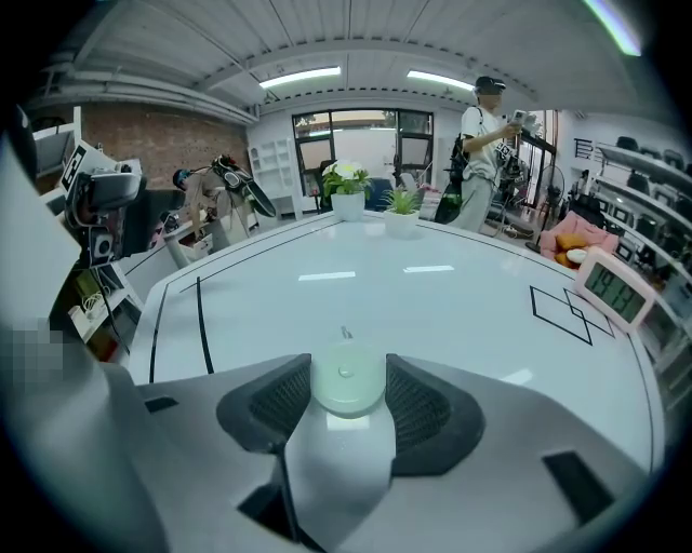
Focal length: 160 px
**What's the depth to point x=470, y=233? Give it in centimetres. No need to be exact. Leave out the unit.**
31

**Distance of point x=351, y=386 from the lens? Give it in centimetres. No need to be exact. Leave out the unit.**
10

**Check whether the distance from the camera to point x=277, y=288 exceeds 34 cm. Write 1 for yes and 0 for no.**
0

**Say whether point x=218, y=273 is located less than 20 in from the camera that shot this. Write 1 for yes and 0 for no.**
1

